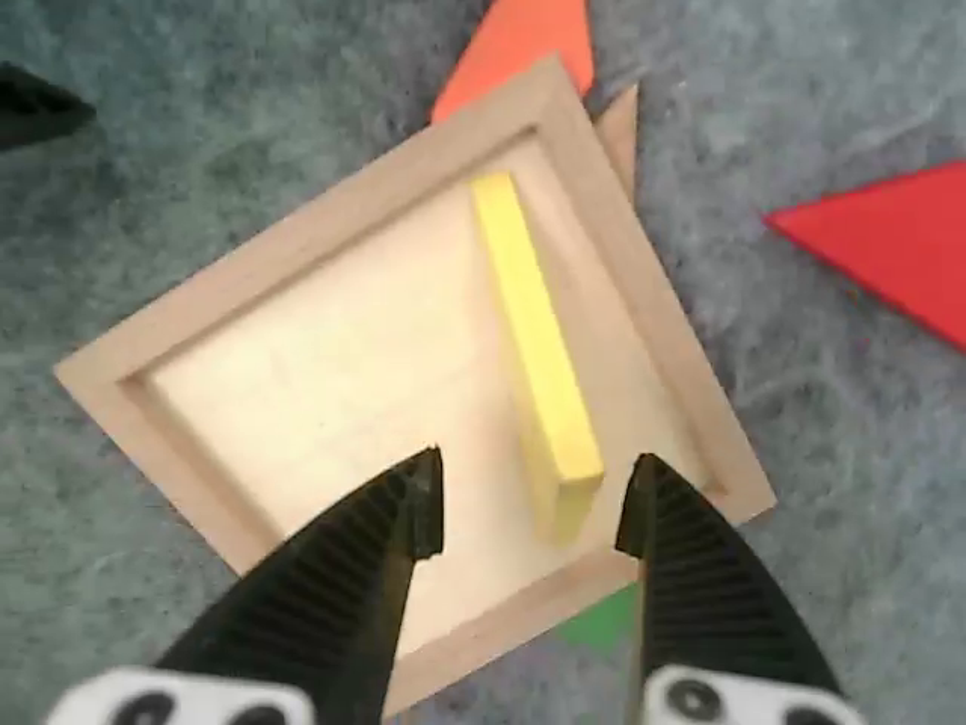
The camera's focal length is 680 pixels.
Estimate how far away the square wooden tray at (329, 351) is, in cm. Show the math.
Physical span ≈ 12.7 cm
Edges: (212, 543), (665, 278)
Span in pixels = sqrt((665 - 212)^2 + (543 - 278)^2) = 525 px
Distance from the camera = focal length * physical span / span in pixels = 680 * 12.7 / 525 = 16.4 cm
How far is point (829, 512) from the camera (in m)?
0.202
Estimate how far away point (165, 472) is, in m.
0.161
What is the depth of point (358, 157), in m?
0.154
